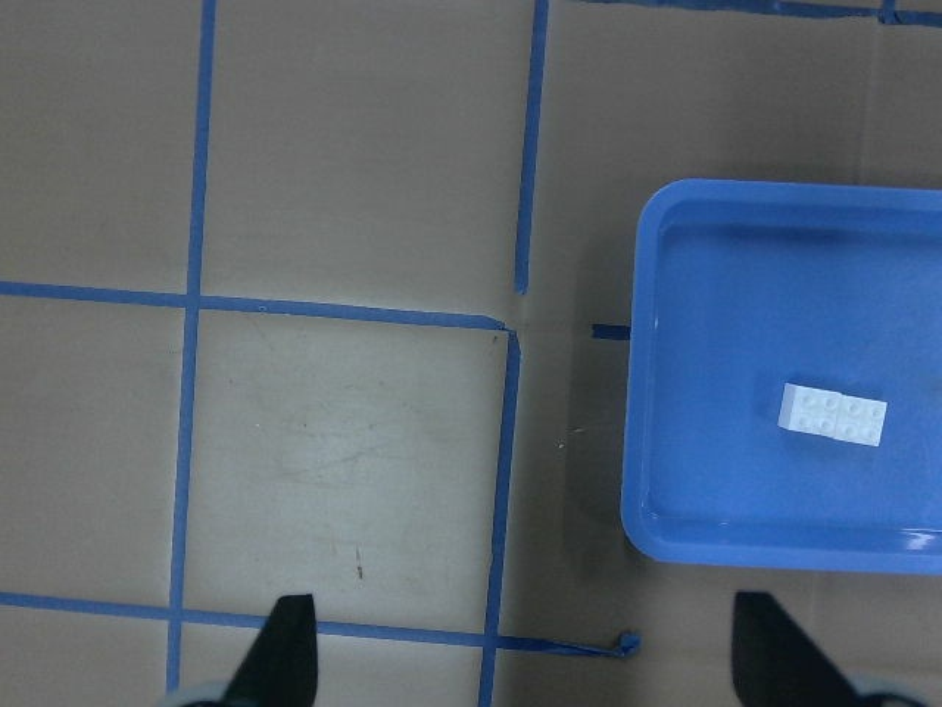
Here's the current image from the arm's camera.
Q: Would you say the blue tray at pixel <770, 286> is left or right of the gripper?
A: Right, as far as I can tell.
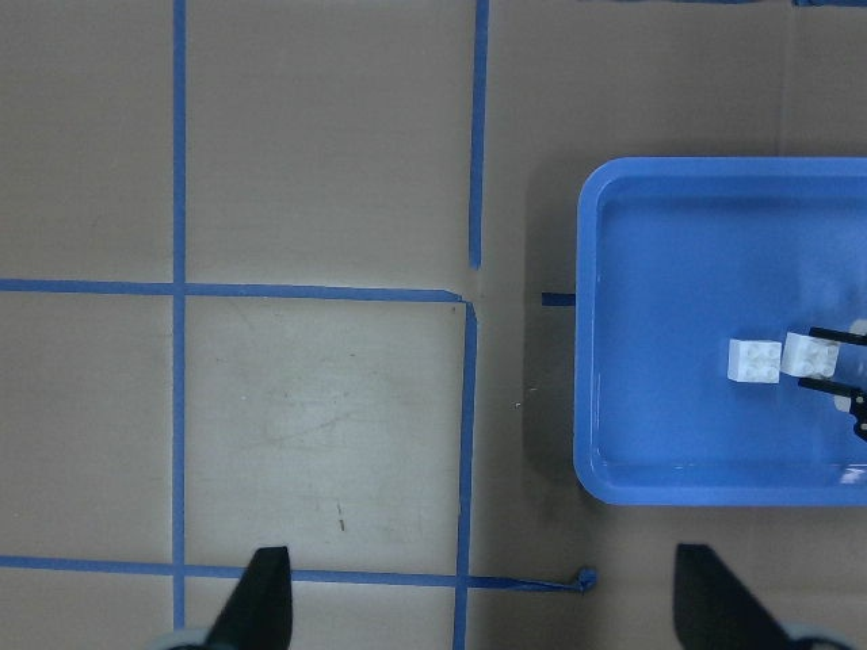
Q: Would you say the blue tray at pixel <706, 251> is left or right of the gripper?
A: Right, as far as I can tell.
